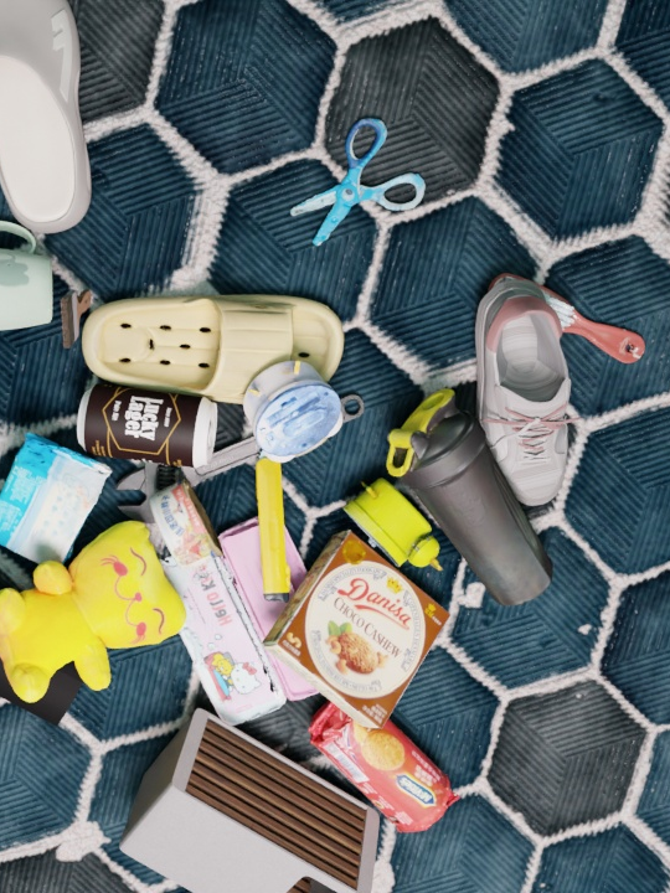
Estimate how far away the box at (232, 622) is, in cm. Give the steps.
Opposite edges: (173, 492), (253, 720)
Actual size across the view ≈ 25.3 cm
Size in the image = √((253 - 173)² + (720 - 492)²) = 242 px
Focal length ≈ 1140 px
Distance from the camera = focal length × actual size / size in the image = 1140 × 25.3 / 242 = 119.2 cm
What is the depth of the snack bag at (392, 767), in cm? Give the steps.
Opposite edges: (324, 705), (438, 820)
Actual size across the view ≈ 17.1 cm
Size in the image = √((438 - 324)² + (820 - 705)²) = 162 px
Distance from the camera = focal length × actual size / size in the image = 1140 × 17.1 / 162 = 120.3 cm
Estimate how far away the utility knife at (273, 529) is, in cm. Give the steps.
Opposite edges: (266, 457), (278, 601)
Actual size across the view ≈ 14.6 cm
Size in the image = √((278 - 266)² + (601 - 457)²) = 144 px
Distance from the camera = focal length × actual size / size in the image = 1140 × 14.6 / 144 = 115.6 cm
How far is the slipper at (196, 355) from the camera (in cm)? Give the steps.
Opposite edges: (82, 351), (343, 343)
Actual size across the view ≈ 25.6 cm
Size in the image = √((343 - 82)² + (351 - 343)²) = 261 px
Distance from the camera = focal length × actual size / size in the image = 1140 × 25.6 / 261 = 111.8 cm
